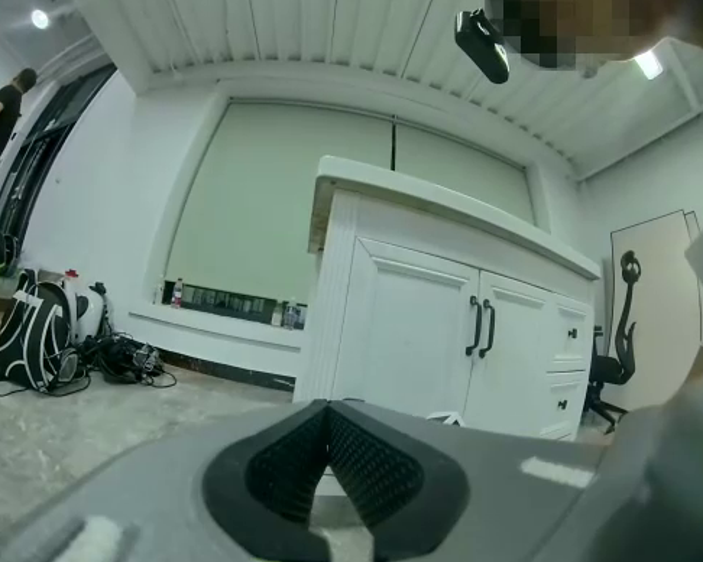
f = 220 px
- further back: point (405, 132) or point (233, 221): Point (405, 132)
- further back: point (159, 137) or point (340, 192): Point (159, 137)
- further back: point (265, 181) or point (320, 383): Point (265, 181)
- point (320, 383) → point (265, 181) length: 169 centimetres
